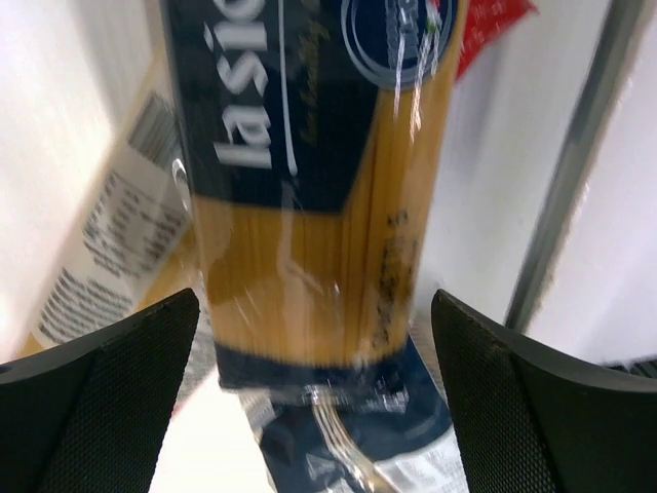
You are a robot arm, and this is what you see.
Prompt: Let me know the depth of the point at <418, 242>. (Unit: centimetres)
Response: Looks like 13.3 cm.

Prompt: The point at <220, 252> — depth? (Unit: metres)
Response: Approximately 0.135 m.

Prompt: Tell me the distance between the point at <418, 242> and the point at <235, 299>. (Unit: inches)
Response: About 2.6 in.

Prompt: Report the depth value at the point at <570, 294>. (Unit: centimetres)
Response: 21.9 cm from the camera.

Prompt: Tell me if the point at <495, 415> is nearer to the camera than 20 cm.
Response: yes

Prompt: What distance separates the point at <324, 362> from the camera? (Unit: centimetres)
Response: It's roughly 15.1 cm from the lens.

